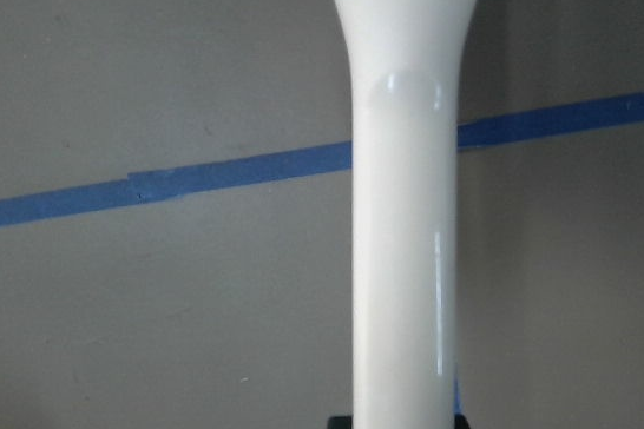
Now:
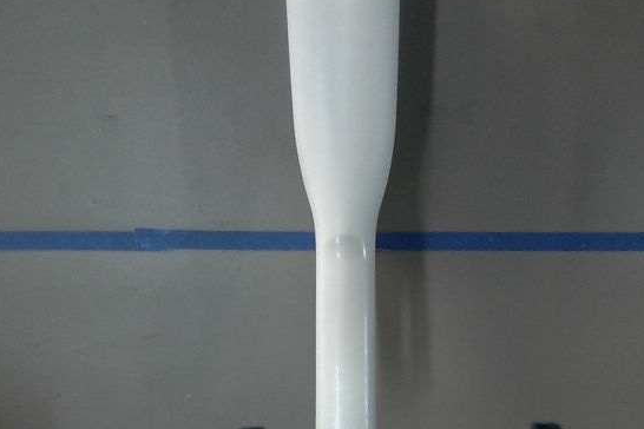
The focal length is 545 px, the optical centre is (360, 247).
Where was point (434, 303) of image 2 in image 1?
[550, 212]
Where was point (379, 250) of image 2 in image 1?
[464, 149]
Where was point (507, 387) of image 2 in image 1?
out of view
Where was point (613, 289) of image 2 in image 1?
out of view
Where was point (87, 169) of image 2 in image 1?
[47, 101]
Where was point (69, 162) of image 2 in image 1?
[20, 95]
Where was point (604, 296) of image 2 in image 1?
out of view
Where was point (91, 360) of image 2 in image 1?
[115, 350]
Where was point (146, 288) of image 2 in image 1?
[162, 251]
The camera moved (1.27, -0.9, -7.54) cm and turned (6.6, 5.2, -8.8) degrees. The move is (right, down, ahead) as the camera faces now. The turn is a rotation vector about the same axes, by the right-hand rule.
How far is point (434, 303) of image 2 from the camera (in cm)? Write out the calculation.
In image 1: (550, 212)
Lens distortion: small
Corrected for the turn = (550, 212) rotated by (-6.6, -5.2, 8.8) degrees = (495, 300)
Shift in x = 495 - 434 = 61 px
Pixels from centre = 495 - 360 = 135 px
Depth = (focal length * move right - pixels from centre * move ahead) / shift = (545 * 1.27 - 135 * (-7.54)) / 61 = (692.15 - (-1017.9)) / 61 = 1710.05 / 61 = 28.0 cm
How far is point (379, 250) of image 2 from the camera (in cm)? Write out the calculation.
In image 1: (464, 149)
Lens distortion: small
Corrected for the turn = (464, 149) rotated by (-6.6, -5.2, 8.8) degrees = (421, 226)
Shift in x = 421 - 379 = 42 px
Pixels from centre = 421 - 360 = 61 px
Depth = (focal length * move right - pixels from centre * move ahead) / shift = (545 * 1.27 - 61 * (-7.54)) / 42 = (692.15 - (-459.94)) / 42 = 1152.09 / 42 = 27.4 cm
